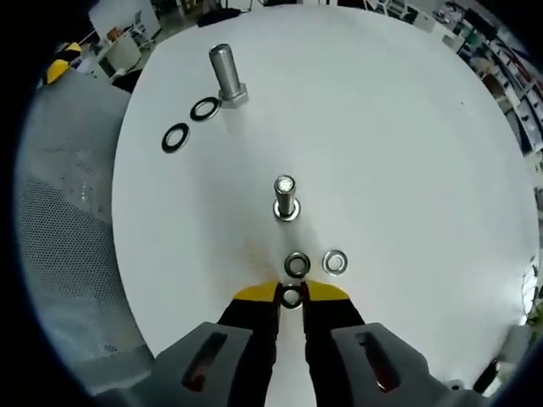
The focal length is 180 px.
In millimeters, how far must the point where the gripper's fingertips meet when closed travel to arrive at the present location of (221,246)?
64

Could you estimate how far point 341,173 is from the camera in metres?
0.141

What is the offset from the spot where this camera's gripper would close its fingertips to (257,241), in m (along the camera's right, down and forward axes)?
(-0.032, -0.027, 0.002)

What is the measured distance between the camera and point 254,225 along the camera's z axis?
0.434 feet

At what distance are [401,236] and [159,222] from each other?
21.4 centimetres

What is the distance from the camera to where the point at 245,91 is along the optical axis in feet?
0.496

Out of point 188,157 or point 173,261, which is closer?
point 173,261

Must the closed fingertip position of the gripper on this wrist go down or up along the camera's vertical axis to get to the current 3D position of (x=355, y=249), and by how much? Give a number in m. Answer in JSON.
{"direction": "up", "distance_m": 0.020}

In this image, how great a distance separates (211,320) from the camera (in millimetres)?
114

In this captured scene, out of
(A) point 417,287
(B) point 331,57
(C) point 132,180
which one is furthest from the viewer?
(B) point 331,57

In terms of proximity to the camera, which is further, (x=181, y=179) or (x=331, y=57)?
(x=331, y=57)

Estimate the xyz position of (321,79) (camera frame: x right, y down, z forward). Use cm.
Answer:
(4.3, -14.3, 16.8)

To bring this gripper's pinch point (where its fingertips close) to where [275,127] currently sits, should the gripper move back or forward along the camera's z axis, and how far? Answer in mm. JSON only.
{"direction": "forward", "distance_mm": 24}

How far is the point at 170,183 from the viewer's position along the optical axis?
0.142 metres

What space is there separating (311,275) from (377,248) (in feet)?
0.187

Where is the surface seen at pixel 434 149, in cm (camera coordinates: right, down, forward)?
(17.5, -6.2, 14.8)

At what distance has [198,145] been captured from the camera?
15.0 centimetres

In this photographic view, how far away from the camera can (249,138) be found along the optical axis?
149 mm

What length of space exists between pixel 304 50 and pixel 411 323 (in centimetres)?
35.3

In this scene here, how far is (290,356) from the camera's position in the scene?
0.350 feet

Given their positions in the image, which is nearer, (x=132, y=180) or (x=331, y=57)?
(x=132, y=180)

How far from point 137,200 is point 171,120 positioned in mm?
97

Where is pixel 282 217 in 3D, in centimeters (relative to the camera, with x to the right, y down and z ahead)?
(-0.1, 1.1, 13.2)

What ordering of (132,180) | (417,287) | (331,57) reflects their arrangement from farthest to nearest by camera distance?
(331,57) > (132,180) > (417,287)

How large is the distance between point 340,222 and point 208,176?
11.4 cm

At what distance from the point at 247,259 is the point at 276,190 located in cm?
7.3

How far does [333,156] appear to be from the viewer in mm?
144
